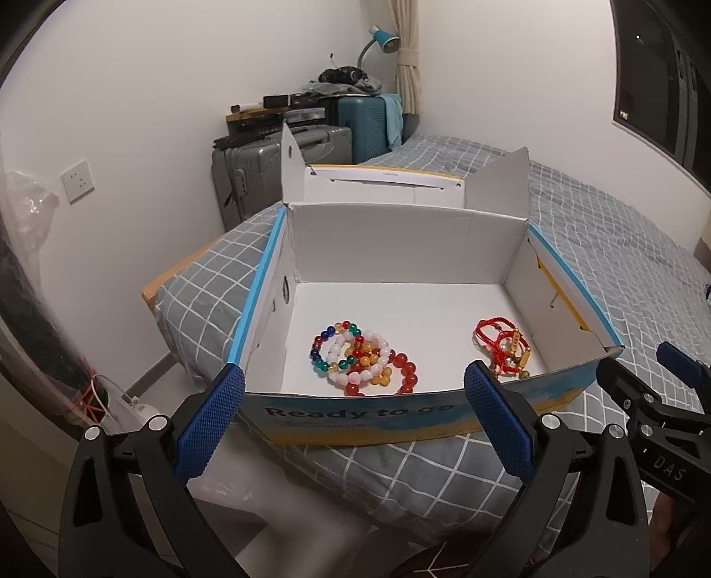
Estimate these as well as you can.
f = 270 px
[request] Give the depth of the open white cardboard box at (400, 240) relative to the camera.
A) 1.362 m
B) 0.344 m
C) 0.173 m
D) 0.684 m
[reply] B) 0.344 m
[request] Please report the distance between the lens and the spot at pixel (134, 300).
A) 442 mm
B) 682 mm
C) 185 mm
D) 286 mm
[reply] B) 682 mm
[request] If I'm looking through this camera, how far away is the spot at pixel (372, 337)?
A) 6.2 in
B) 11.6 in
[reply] B) 11.6 in
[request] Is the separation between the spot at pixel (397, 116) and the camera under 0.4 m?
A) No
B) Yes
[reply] A) No
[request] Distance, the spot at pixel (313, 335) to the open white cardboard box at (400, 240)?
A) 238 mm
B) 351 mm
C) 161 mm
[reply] C) 161 mm
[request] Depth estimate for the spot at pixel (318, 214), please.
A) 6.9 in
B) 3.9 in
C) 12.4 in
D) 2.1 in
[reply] C) 12.4 in
